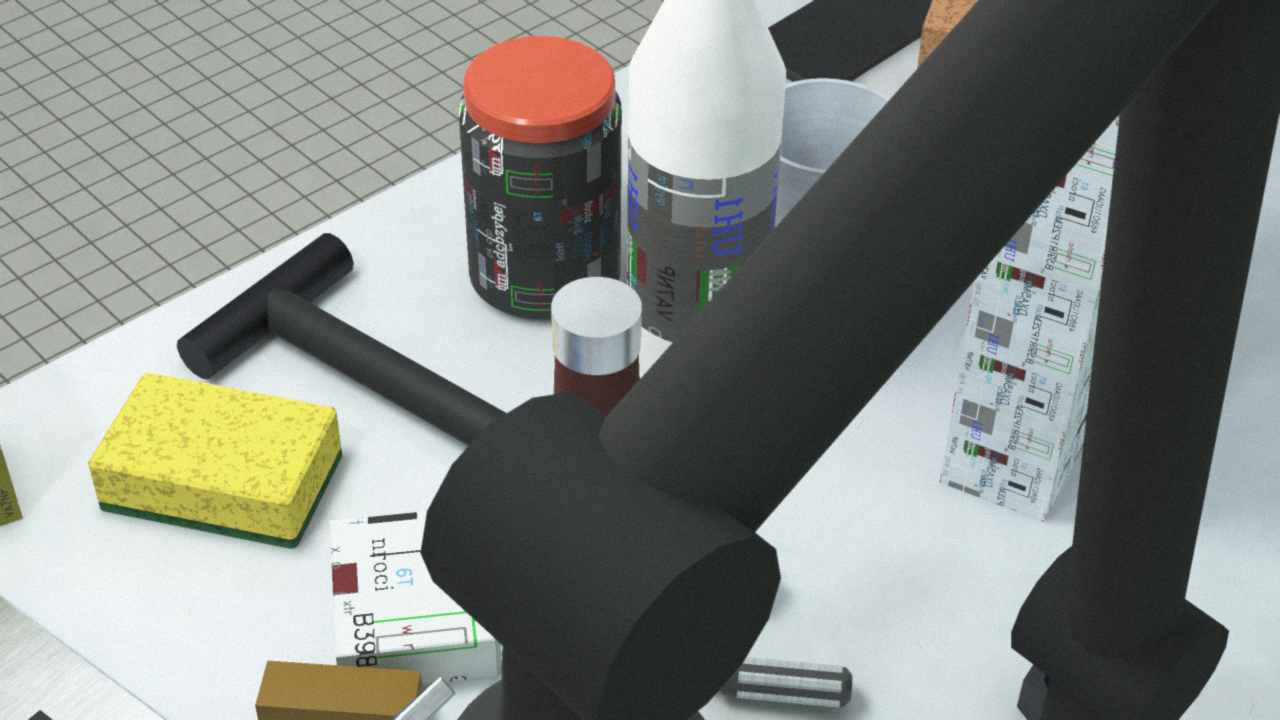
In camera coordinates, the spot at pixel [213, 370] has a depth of 103.8 centimetres.
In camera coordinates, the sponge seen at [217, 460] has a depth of 95.8 centimetres.
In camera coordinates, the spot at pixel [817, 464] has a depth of 101.0 centimetres.
